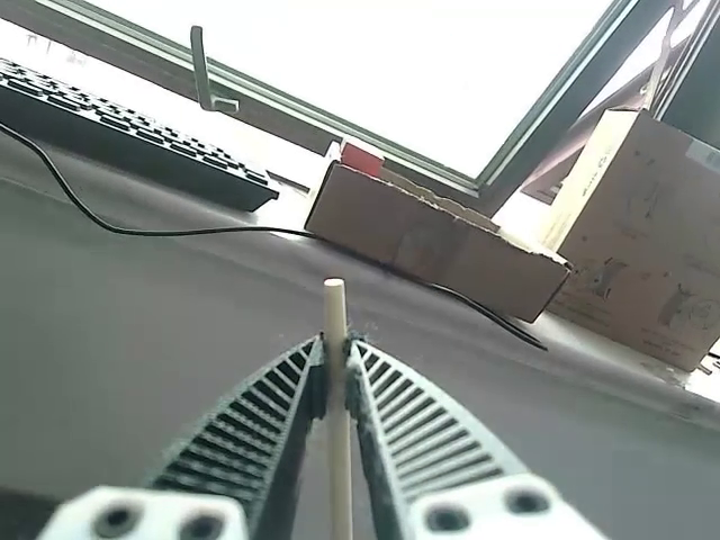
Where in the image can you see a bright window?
[394,68]

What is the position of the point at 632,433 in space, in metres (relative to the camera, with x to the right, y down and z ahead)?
(0.244, 0.147, 0.457)

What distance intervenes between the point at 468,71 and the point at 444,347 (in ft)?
1.422

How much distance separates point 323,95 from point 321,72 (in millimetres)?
30

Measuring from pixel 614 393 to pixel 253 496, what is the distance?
16.09 inches

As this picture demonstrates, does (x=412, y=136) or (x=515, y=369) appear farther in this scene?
(x=412, y=136)

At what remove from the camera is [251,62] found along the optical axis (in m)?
0.662

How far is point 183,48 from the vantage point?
641 mm

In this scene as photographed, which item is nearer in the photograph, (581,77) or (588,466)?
(588,466)

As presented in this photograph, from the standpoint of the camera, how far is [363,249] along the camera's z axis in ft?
1.128

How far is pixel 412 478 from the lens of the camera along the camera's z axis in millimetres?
84

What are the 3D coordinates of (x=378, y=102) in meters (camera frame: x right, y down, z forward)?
(0.026, -0.229, 0.701)

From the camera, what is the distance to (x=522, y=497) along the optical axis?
0.249ft

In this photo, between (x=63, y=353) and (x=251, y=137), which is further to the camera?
(x=251, y=137)

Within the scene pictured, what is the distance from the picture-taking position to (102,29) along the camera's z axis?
1.977 ft

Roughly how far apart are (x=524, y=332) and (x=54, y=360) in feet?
1.102

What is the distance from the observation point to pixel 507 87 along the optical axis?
0.692 meters

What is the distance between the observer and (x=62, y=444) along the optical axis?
0.384 meters
